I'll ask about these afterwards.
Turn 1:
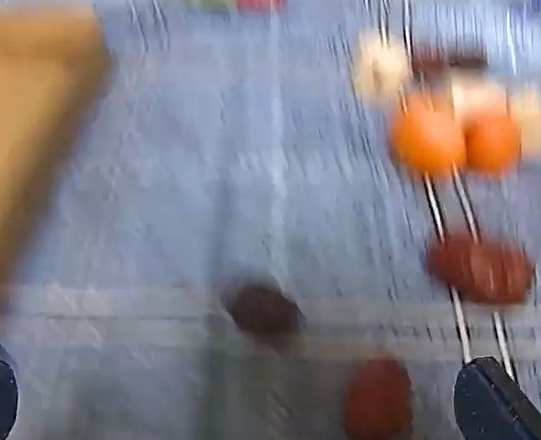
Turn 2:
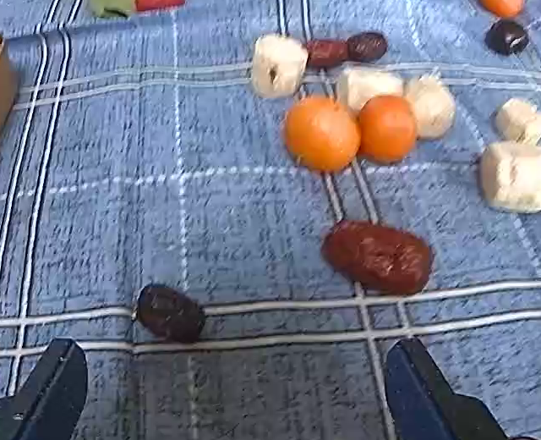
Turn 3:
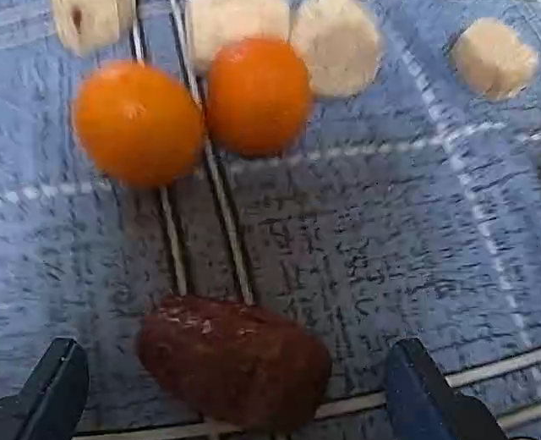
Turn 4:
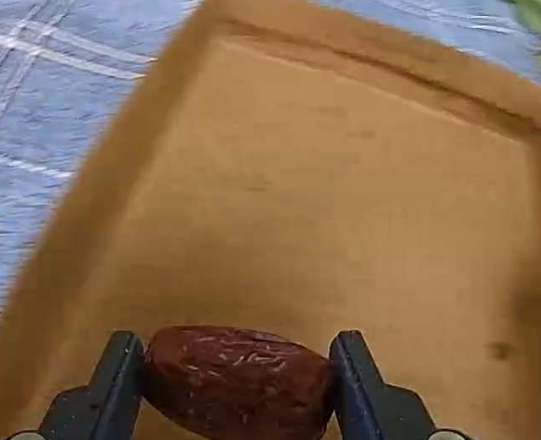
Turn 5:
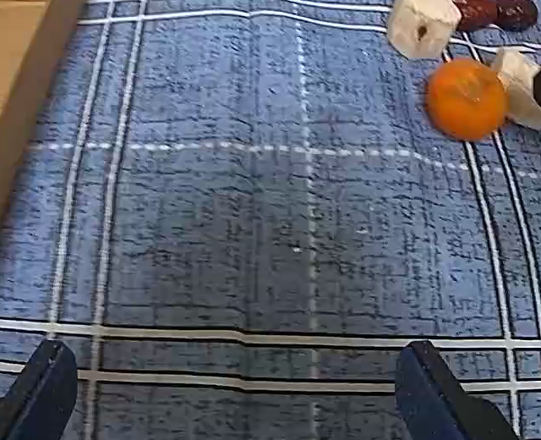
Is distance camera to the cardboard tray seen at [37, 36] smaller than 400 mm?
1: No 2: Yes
2
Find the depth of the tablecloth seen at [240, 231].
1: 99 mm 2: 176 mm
2
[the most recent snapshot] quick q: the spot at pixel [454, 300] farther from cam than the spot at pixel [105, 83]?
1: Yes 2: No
2
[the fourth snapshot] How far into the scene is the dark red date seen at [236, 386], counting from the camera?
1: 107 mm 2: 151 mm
1
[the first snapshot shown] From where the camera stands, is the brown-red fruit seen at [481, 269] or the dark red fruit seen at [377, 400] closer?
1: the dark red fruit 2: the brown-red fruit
1
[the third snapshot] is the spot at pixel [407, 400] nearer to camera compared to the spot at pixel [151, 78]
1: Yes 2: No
1
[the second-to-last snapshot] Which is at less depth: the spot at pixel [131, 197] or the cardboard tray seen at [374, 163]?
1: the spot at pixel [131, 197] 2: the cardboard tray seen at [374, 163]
1
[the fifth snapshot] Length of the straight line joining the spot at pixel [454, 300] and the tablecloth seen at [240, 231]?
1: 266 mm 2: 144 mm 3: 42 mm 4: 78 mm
4
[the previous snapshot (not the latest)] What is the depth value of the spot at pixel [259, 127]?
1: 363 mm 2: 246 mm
2
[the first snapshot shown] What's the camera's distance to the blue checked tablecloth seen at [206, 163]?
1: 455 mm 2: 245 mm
2
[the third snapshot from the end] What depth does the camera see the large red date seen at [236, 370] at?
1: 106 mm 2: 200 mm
1
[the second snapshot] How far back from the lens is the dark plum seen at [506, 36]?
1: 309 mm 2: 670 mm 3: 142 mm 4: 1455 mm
1
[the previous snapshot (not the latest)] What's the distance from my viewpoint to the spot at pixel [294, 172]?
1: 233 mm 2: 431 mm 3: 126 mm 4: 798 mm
1
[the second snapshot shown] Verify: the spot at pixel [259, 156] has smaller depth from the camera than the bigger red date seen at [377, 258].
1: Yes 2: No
2
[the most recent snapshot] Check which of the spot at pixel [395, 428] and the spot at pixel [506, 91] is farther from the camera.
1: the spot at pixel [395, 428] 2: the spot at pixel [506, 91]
2
